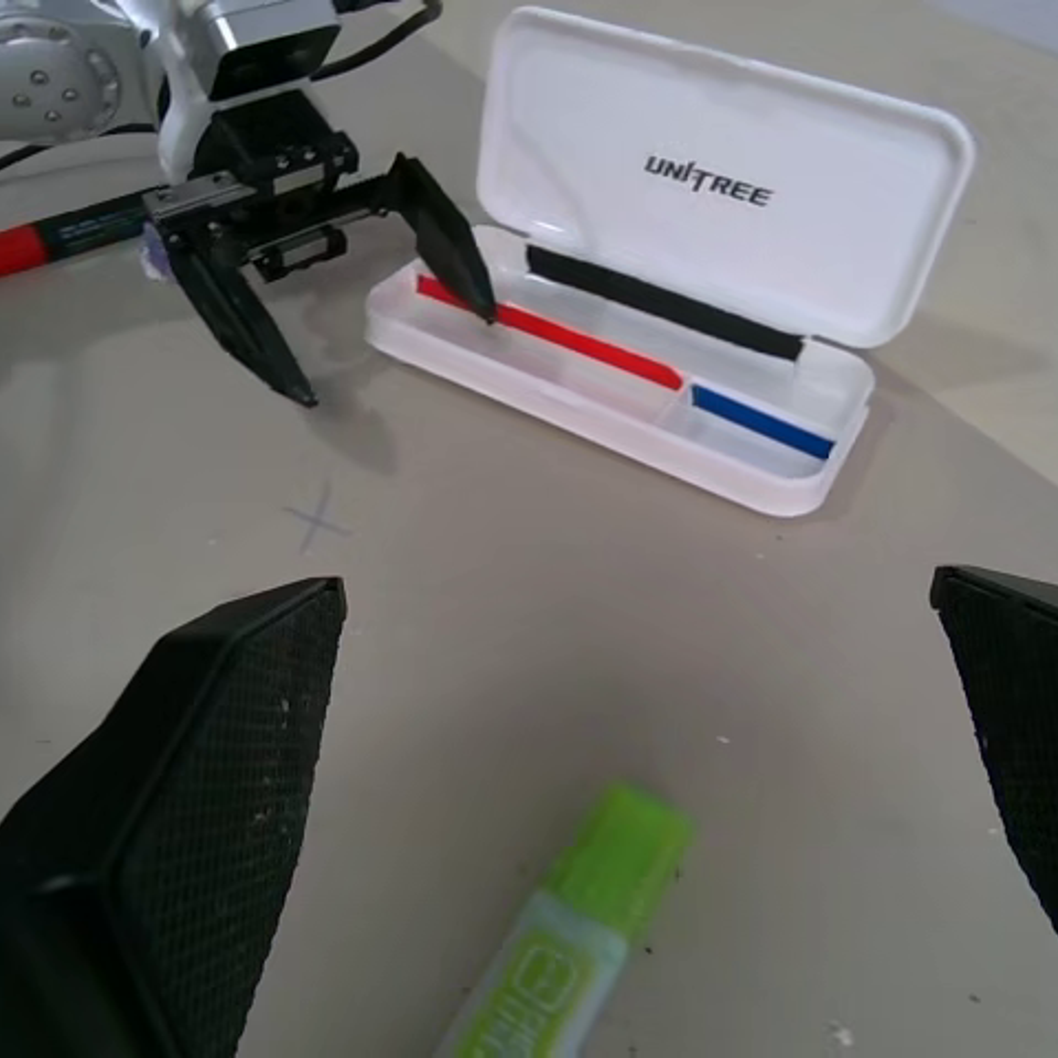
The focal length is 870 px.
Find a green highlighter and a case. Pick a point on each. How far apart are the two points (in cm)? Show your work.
Green highlighter: pixel (549, 979), depth ≈ 18.6 cm
Case: pixel (737, 219), depth ≈ 33.1 cm
Offset in the image plane ≈ 22.5 cm
Depth offset = 33.1 − 18.6 = 14.5 cm
Distance = √(offset in the image plane² + depth offset²) = √(22.5² + 14.5²) = 26.8 cm
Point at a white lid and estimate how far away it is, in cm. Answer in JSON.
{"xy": [862, 170], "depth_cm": 30.2}
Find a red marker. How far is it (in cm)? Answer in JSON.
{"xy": [76, 232], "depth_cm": 37.7}
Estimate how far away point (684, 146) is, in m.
0.328
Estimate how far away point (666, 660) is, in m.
0.255
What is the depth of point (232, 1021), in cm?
6.8
